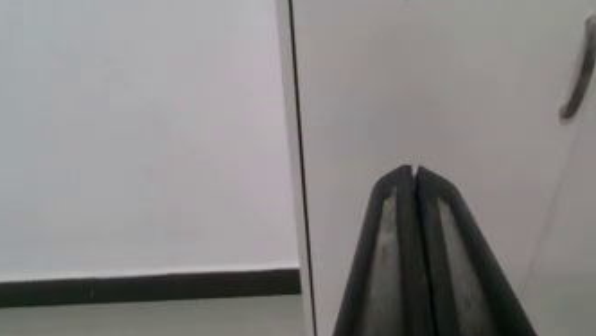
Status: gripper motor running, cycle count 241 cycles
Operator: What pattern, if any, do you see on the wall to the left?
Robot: None, it's plain white
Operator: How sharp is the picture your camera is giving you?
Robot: The picture is a bit soft and blurry, without much fine detail.
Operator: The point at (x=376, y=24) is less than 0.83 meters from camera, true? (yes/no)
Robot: Yes
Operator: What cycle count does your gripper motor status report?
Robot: 241 cycles
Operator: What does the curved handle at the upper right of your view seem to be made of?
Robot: It seems to be made of metal.
